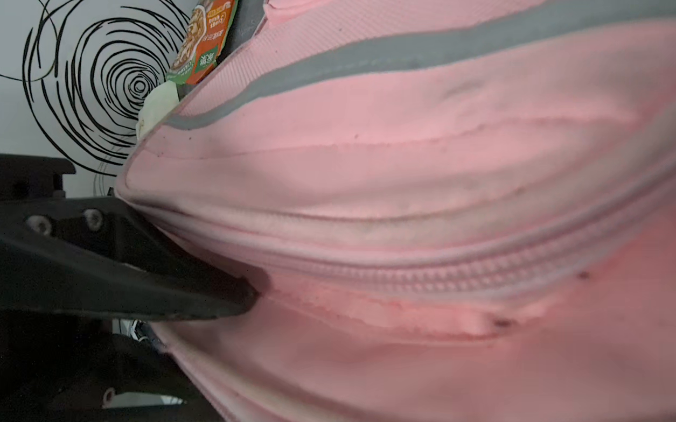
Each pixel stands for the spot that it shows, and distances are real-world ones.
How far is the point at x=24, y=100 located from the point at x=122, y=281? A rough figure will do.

64 cm.

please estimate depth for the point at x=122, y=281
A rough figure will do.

8 cm.

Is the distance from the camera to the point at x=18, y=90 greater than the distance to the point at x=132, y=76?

No.

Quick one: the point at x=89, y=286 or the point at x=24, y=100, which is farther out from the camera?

The point at x=24, y=100.

